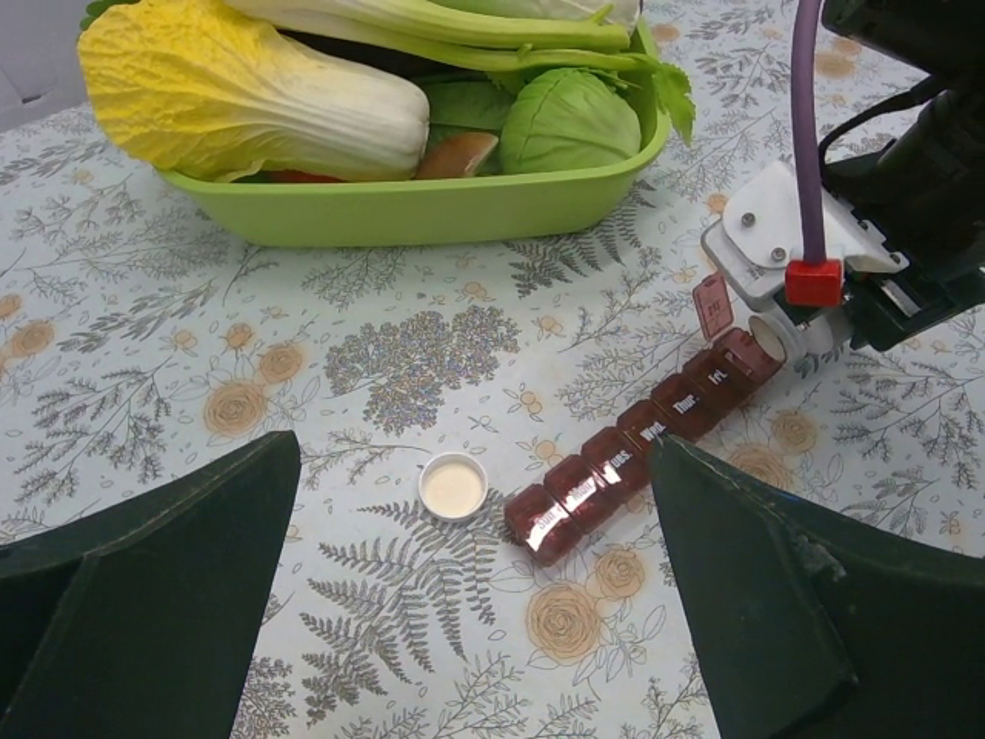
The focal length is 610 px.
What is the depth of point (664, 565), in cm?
33.4
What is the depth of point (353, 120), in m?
0.380
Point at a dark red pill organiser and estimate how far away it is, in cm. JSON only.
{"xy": [630, 447], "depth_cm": 34.4}
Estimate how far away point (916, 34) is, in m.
0.216
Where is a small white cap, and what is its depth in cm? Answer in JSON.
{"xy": [453, 485], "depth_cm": 35.6}
